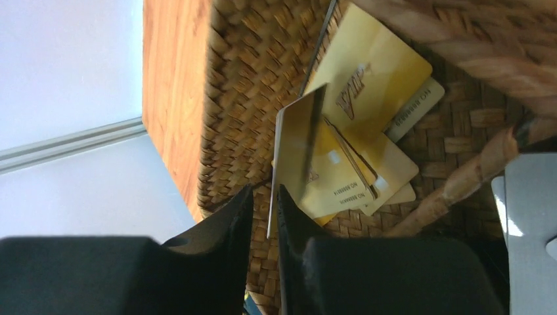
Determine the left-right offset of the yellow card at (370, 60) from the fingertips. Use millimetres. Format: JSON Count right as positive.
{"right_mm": 54}
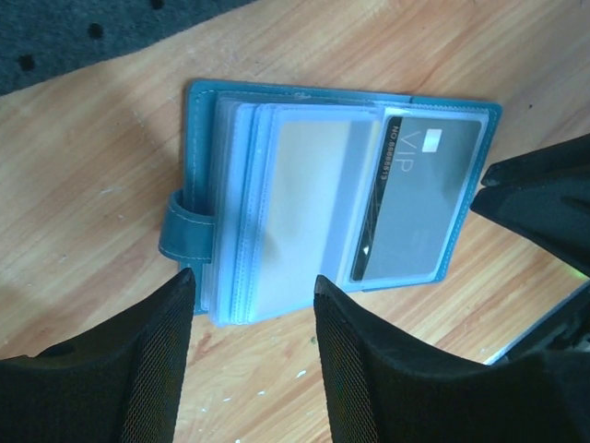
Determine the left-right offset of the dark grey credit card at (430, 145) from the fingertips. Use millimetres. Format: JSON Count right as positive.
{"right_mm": 82}
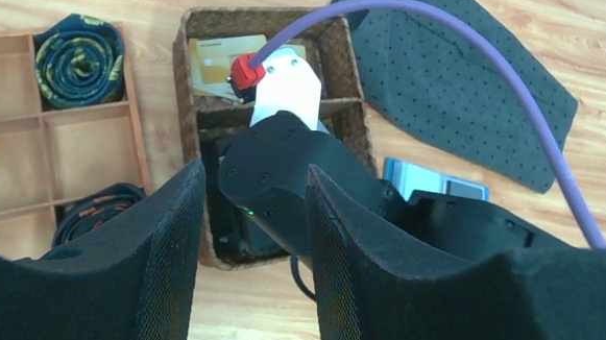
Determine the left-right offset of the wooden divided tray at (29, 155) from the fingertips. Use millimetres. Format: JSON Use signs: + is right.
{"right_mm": -227}
